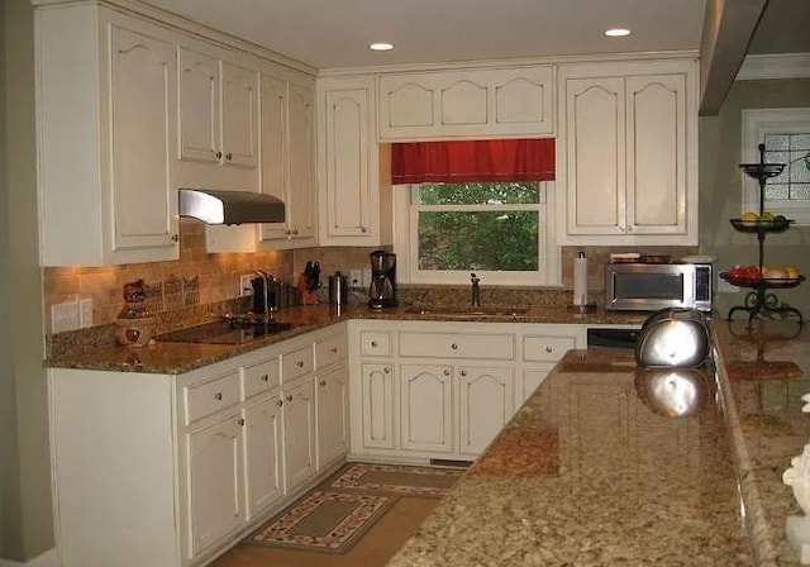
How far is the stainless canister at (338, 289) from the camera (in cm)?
575.8
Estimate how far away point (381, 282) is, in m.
5.715
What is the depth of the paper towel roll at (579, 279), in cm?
544.1
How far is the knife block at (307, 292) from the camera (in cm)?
582.0
